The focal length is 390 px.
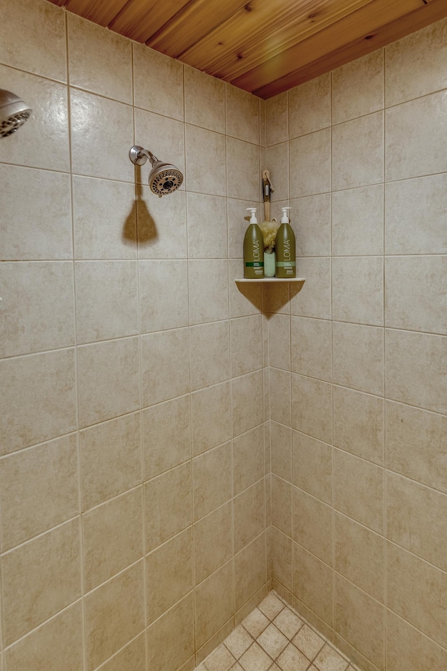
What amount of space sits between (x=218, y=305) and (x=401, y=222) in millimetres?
681

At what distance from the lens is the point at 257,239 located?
1.48m

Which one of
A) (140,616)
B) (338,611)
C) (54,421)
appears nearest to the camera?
(54,421)

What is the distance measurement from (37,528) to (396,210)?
55.9 inches

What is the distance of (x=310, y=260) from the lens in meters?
1.51

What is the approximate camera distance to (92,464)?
1.15 metres

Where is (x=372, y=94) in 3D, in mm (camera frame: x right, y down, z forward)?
(489, -791, 1266)

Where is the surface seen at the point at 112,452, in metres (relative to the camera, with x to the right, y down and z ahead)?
(-0.35, 0.36, 1.20)

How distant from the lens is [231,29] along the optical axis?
1.12 m

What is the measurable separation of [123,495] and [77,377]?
0.42 meters

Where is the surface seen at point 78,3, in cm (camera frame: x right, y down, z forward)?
(-37, -86, 100)

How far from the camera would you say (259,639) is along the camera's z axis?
1.57 metres

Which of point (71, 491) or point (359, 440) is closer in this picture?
point (71, 491)

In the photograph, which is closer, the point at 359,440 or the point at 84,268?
the point at 84,268

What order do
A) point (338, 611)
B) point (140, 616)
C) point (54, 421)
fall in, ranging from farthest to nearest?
1. point (338, 611)
2. point (140, 616)
3. point (54, 421)

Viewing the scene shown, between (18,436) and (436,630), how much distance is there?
1.42 meters

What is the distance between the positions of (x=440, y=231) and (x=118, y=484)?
1.25 meters

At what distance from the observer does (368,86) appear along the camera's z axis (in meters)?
1.27

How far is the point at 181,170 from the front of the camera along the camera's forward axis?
132 centimetres

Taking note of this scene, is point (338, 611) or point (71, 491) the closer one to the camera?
point (71, 491)

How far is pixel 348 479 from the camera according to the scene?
1455 mm

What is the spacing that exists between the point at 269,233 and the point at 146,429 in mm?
870

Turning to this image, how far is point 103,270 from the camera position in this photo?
1.15 metres
